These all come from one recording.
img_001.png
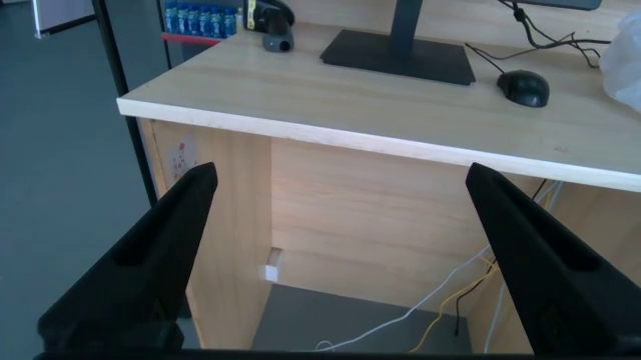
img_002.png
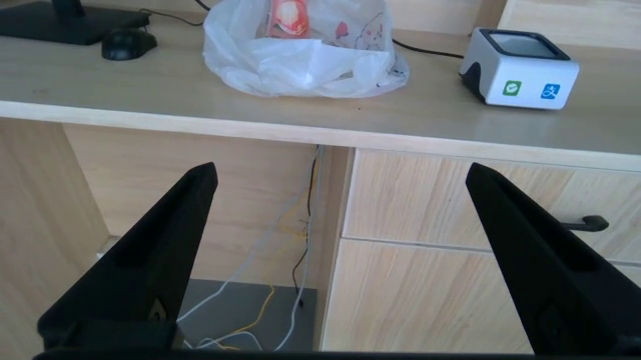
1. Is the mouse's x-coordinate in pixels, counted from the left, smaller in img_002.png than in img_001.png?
yes
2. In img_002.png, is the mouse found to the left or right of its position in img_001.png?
left
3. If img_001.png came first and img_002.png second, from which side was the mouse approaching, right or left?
right
